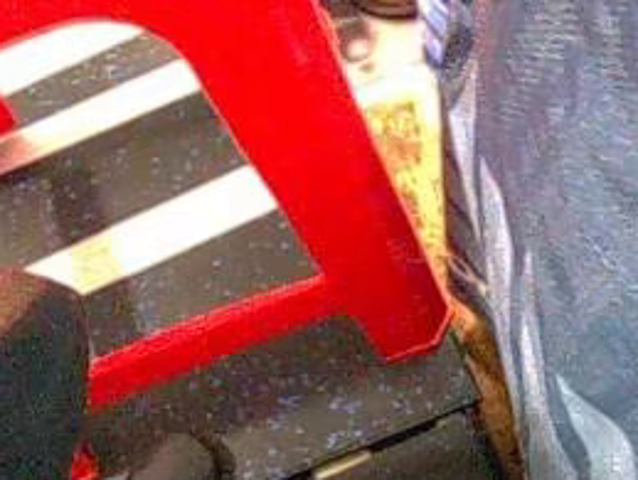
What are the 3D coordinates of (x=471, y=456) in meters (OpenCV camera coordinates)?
(0.106, 0.150, 0.674)

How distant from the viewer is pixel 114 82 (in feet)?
2.936

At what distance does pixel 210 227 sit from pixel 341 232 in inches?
10.65

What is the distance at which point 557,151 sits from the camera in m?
0.336

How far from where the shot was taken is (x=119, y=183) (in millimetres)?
847

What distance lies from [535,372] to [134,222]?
50.5 centimetres

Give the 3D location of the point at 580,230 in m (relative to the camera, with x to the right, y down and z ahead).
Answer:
(0.085, -0.003, 0.324)

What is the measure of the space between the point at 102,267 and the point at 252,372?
0.545ft

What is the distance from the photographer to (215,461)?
2.335 ft

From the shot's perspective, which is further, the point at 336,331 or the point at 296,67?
the point at 336,331

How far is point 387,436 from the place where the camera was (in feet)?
2.282

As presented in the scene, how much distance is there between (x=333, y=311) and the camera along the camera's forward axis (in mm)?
625

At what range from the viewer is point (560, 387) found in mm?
357

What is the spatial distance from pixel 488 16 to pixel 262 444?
1.366 feet

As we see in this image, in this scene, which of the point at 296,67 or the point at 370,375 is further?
the point at 370,375

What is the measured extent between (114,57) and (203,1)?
1.722 feet

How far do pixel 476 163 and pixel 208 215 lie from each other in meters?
0.387

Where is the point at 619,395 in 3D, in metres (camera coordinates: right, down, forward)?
(0.099, 0.051, 0.319)

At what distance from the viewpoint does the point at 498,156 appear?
15.81 inches

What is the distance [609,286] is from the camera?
310 millimetres
